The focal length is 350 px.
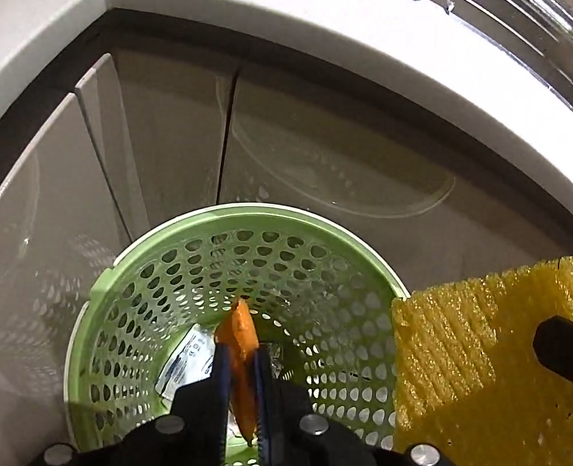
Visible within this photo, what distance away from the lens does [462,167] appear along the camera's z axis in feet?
0.607

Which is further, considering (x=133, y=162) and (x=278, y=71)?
(x=133, y=162)

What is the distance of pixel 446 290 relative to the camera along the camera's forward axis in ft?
0.392

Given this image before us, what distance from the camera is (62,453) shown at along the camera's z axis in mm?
54

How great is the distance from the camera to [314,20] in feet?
0.442

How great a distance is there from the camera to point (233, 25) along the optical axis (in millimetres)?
142

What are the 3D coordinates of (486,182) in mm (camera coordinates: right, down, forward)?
(120, -32, 186)

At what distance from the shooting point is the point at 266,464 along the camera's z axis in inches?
2.61

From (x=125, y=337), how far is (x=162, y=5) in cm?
25.8

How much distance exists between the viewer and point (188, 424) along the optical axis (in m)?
0.075

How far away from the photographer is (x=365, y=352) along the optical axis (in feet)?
1.043

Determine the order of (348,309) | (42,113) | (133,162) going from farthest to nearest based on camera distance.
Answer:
(348,309)
(133,162)
(42,113)

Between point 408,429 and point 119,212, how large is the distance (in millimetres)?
286

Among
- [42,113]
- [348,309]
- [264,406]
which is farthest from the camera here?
[348,309]

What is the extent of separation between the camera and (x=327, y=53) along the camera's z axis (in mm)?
145

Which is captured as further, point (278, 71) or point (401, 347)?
point (278, 71)

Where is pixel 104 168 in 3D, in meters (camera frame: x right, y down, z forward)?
(-0.133, -0.051, 0.236)

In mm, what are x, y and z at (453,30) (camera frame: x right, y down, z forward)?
(105, -125, 173)

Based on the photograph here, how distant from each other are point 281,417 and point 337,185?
0.193 metres

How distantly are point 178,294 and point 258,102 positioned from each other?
0.220m

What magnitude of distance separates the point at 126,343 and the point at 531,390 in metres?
0.298

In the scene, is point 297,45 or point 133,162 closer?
point 297,45

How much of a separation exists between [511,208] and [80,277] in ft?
1.041
